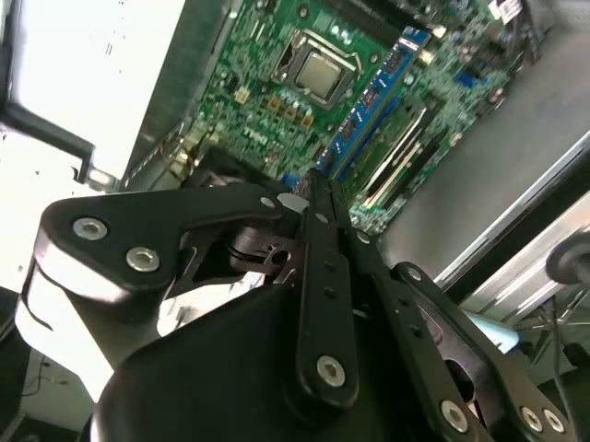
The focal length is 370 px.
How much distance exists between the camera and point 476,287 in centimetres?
26.6

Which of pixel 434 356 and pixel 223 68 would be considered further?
pixel 223 68

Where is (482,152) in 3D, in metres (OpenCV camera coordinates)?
(0.166, -0.058, 0.320)

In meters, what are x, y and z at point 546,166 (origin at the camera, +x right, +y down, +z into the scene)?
(0.161, -0.033, 0.230)

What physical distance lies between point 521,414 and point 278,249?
7.4 centimetres

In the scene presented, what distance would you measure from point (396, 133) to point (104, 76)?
217 mm

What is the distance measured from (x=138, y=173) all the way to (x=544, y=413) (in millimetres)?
280

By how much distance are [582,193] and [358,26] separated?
8.58 inches

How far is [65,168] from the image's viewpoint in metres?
0.233

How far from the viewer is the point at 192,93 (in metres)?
0.343

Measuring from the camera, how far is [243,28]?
1.061 feet

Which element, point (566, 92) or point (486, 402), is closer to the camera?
point (486, 402)

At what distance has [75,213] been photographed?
0.076 m

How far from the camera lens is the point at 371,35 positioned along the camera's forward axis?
0.322 m

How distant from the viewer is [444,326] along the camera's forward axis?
0.354 ft

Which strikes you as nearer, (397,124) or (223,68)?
(397,124)

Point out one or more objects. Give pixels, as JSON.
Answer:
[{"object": "blue-edged module", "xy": [378, 92]}]

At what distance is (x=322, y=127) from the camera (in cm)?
36.8
